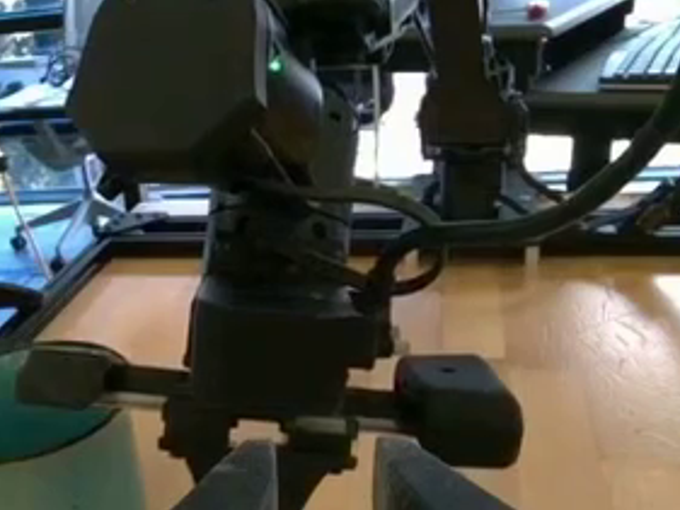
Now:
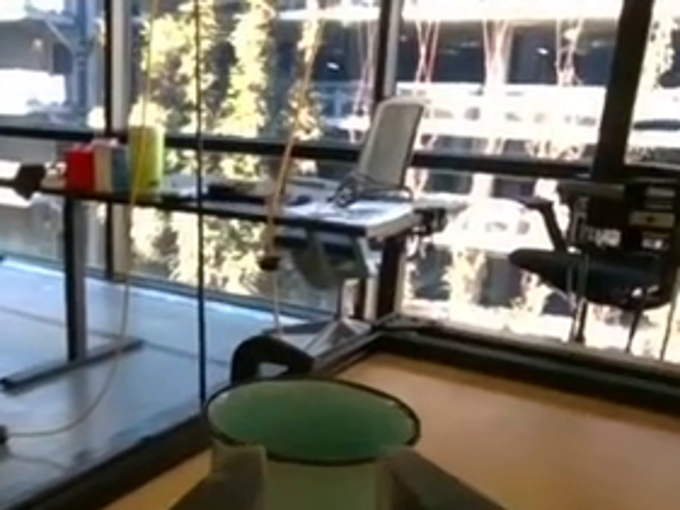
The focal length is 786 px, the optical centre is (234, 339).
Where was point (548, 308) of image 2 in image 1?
hidden
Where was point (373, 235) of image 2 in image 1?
hidden
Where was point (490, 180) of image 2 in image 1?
hidden
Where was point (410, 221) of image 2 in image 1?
hidden
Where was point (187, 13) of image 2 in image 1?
out of view
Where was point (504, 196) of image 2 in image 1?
hidden
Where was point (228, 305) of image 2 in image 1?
out of view
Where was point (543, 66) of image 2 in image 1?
out of view
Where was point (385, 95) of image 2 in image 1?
out of view
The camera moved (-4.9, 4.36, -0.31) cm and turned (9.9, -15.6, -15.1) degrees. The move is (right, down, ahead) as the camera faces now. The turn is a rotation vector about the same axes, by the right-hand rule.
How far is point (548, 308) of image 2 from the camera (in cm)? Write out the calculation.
In image 1: hidden, so can't triangulate
Estimated depth ≈ 307.9 cm
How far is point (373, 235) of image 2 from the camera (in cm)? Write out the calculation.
In image 1: hidden, so can't triangulate
Estimated depth ≈ 210.2 cm
